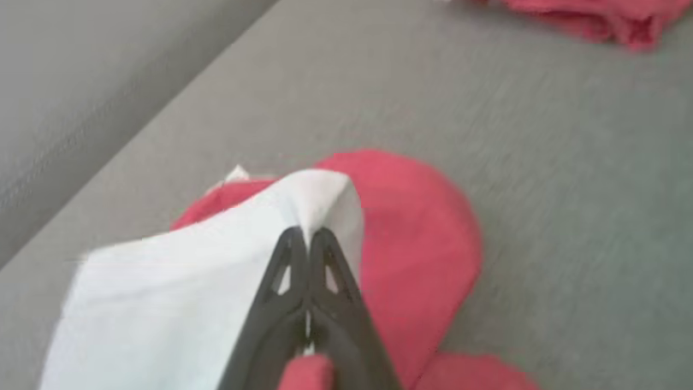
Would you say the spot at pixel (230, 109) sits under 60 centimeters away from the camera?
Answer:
yep
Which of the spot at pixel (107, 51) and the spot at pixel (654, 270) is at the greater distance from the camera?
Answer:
the spot at pixel (107, 51)
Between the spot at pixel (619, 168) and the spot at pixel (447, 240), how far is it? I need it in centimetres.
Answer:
roughly 10.2 centimeters
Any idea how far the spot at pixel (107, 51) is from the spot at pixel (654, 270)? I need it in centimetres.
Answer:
roughly 47.5 centimeters
